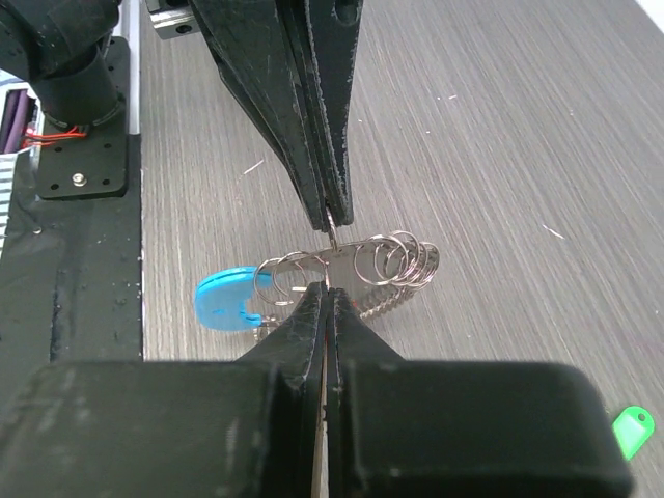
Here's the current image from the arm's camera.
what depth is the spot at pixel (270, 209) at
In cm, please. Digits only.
36.0
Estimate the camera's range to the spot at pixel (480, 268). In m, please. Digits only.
0.359
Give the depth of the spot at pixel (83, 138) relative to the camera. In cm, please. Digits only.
36.0
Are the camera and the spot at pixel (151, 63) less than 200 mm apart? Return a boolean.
False
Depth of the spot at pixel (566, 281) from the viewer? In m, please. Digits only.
0.364
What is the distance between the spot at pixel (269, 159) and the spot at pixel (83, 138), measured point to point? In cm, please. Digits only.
16.5
